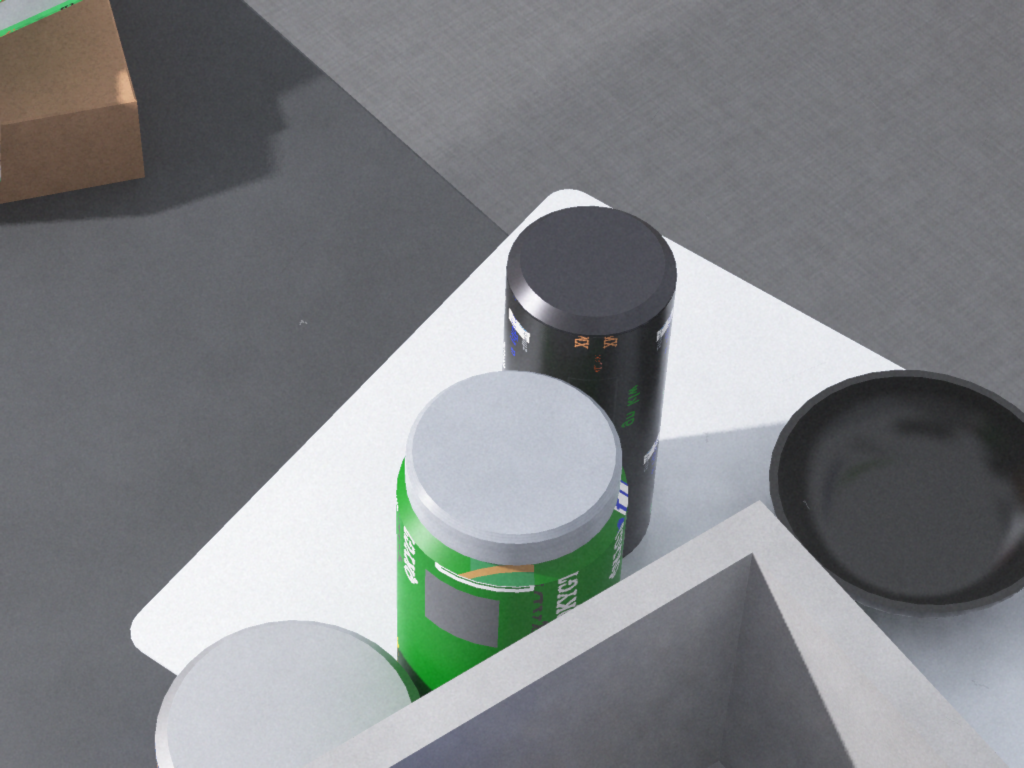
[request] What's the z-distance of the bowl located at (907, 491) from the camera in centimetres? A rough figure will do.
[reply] about 100 centimetres
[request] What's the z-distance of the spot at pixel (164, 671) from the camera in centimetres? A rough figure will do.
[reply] about 95 centimetres
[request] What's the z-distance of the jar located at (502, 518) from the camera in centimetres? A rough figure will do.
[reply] about 85 centimetres
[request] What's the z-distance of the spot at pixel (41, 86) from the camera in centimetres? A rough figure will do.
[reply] about 106 centimetres
